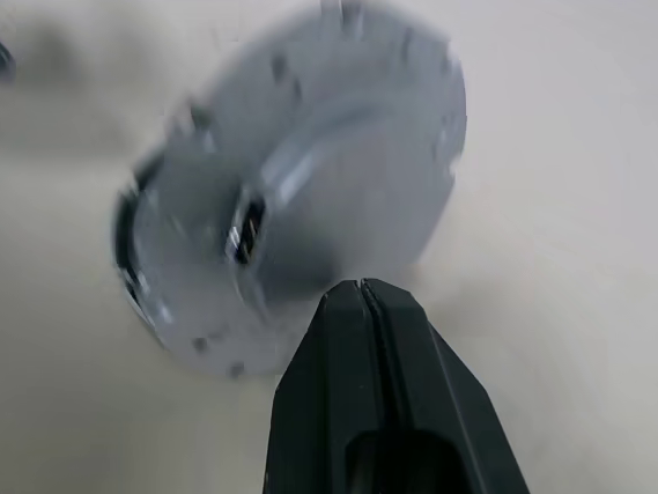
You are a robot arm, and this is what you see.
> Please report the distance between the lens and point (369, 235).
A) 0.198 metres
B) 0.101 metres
B) 0.101 metres
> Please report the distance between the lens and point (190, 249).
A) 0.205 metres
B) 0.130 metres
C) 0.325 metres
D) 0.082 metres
D) 0.082 metres
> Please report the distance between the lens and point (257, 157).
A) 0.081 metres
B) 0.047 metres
A) 0.081 metres
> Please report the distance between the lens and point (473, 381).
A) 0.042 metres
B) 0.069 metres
B) 0.069 metres
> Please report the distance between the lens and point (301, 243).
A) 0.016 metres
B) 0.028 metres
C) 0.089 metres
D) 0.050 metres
C) 0.089 metres
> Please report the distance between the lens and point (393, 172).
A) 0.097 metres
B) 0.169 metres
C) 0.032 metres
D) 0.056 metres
A) 0.097 metres
